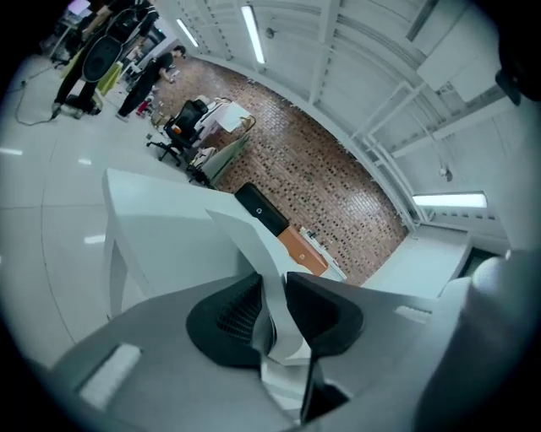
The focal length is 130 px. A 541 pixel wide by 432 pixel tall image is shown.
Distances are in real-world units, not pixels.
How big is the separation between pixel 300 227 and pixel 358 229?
3.650 feet

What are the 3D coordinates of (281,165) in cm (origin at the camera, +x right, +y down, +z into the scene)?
(16.6, -85.2, 219.3)

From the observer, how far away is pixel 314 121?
206.9 centimetres

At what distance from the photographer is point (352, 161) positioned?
79.91 inches

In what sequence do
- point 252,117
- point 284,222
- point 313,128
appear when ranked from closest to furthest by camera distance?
1. point 284,222
2. point 252,117
3. point 313,128

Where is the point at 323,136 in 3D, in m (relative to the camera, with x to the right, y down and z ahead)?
(0.958, -1.439, 2.066)

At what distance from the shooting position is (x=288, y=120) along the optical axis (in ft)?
6.972

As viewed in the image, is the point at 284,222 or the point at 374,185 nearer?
the point at 284,222

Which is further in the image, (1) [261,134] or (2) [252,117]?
(1) [261,134]

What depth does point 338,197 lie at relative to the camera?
2.102 meters

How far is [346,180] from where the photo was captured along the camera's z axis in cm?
206.6

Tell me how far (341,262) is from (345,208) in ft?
3.357

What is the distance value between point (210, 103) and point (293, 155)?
1.879 m

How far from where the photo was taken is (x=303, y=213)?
218.9 cm

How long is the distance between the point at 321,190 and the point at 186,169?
2.488 metres

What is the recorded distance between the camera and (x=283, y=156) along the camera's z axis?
85.79 inches

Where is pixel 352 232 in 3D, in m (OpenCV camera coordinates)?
(1.491, 0.355, 2.101)

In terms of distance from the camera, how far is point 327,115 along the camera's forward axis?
206.8 cm

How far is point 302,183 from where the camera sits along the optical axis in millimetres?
2166

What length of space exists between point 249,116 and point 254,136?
446 mm

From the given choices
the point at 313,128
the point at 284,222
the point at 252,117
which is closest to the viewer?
the point at 284,222

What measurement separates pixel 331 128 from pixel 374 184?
1.325 metres
